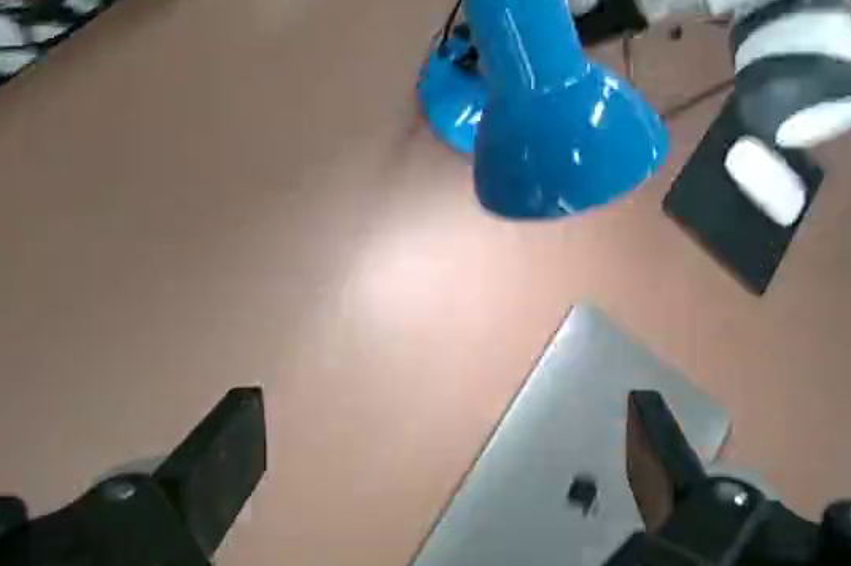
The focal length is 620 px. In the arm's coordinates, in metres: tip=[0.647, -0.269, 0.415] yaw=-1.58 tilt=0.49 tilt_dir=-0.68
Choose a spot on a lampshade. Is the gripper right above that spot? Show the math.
Lampshade: pixel (570, 139)
Going straight down, the gripper lands at: (330, 369)
Offset right in the image ≈ 0.084 m
Offset up in the image ≈ 0.115 m
Image right, in the arm's axes = (cos(yaw), sin(yaw)) = (cos(-1.58), sin(-1.58)) = (-0.009, -1.000)
Image up, in the arm's axes = (-sin(yaw), cos(yaw)) = (1.000, -0.009)
Move = offset right · image right + offset up · image up = 0.084 · (-0.009, -1.000) + 0.115 · (1.000, -0.009) = (0.114, -0.085) m
Target = tip + move = (0.647, -0.269) + (0.114, -0.085) = (0.761, -0.354) m
Distance to move = √(0.114² + (-0.085)²) = 0.142 m
Lined up (within 0.02 m)? 0.142 ≥ 0.02, so no
